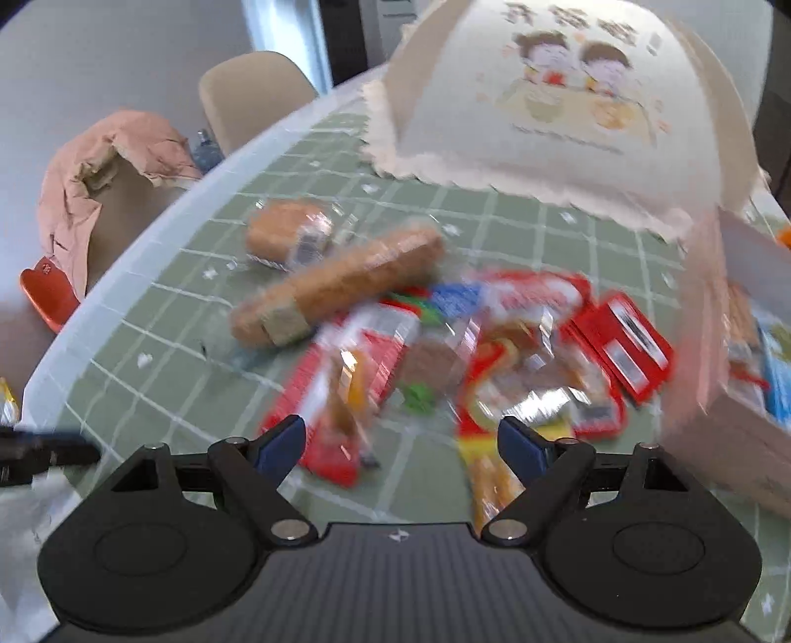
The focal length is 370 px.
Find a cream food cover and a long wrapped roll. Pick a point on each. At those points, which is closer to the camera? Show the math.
Cream food cover: at (558, 99), depth: about 29.1 cm
Long wrapped roll: at (341, 287), depth: about 23.1 cm
Compare the depths: 23.1 < 29.1
Closer to the camera: long wrapped roll
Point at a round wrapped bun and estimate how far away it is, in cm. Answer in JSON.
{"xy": [289, 235], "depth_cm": 26.7}
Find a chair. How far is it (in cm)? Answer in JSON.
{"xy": [247, 94], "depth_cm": 79.6}
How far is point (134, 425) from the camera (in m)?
0.21
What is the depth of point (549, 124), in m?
0.30
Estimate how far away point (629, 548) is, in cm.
4.4
